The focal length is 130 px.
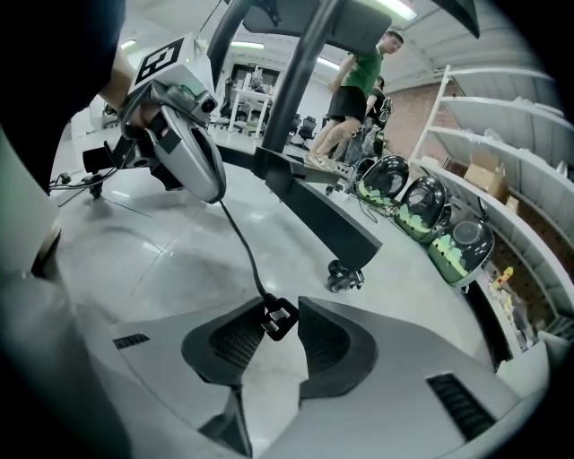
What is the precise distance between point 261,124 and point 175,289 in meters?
2.74

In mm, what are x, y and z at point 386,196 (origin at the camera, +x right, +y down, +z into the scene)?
(751, -242, 863)

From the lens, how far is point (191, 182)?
0.10 m

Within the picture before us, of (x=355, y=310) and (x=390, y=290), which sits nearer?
(x=355, y=310)

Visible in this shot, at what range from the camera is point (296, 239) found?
29.8cm

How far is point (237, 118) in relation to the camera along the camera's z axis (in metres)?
2.43

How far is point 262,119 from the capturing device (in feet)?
6.54

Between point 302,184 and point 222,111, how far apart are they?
3319 mm

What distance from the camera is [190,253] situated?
0.18 meters

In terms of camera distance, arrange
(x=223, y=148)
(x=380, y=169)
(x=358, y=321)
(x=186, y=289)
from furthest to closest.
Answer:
(x=380, y=169) > (x=223, y=148) > (x=186, y=289) > (x=358, y=321)

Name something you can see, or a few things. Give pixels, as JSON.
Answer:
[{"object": "cable", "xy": [244, 244]}, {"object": "person", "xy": [359, 77]}]

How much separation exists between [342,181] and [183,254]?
137.9 centimetres

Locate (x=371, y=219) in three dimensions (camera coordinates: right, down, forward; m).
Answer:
(0.470, -0.055, 0.664)

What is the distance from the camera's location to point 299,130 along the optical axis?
4.53 m

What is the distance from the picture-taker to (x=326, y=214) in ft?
0.60

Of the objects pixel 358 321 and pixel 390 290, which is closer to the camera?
pixel 358 321

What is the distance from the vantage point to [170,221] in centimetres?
20.7

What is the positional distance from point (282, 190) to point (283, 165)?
0.05m
